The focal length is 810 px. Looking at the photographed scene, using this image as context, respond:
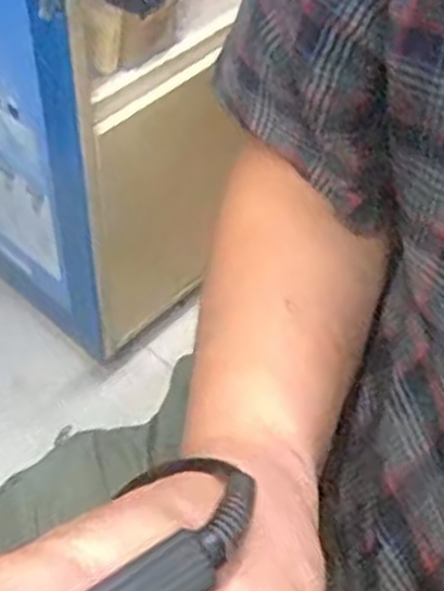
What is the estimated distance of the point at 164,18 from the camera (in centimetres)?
97.0

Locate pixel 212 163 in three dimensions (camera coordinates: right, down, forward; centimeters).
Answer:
(-1.5, -20.1, 121.3)

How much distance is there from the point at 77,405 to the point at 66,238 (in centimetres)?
32.2

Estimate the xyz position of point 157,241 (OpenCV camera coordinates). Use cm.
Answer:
(-9.8, -8.3, 122.2)

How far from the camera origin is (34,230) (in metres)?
1.15

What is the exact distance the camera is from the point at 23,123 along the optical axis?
957 mm

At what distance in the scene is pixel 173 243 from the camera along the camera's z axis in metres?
1.26

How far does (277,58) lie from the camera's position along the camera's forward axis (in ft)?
1.14

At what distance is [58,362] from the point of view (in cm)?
132.4

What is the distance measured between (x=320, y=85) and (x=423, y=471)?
16.9 centimetres

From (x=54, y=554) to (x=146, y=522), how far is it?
27 mm

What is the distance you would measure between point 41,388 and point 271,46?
1022 millimetres

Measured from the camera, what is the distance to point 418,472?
360 millimetres

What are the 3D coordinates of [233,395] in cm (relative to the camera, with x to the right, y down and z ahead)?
(0.4, 3.7, 31.5)

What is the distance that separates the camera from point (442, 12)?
27.4cm

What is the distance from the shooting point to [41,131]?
0.95 m

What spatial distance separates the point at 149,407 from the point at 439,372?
1.04 metres
